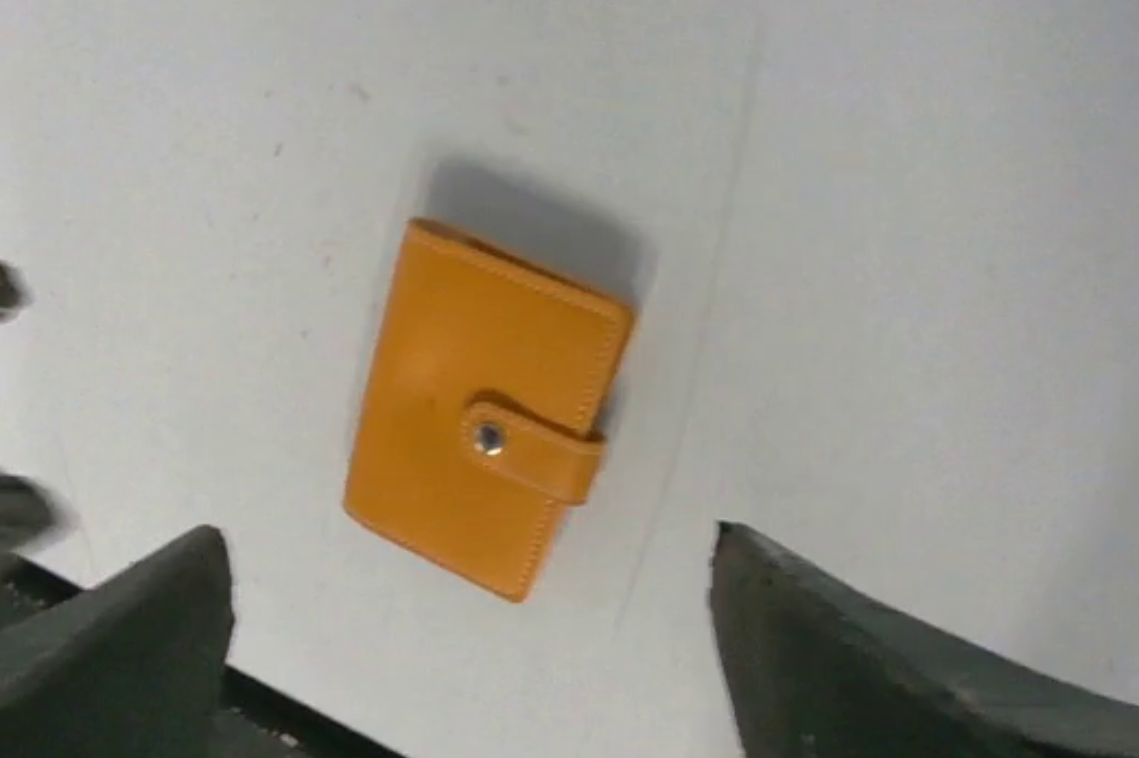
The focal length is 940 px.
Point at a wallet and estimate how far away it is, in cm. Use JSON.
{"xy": [475, 462], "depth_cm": 29.2}
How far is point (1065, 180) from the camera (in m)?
0.217
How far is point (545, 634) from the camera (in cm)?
32.3
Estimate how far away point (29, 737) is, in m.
0.082
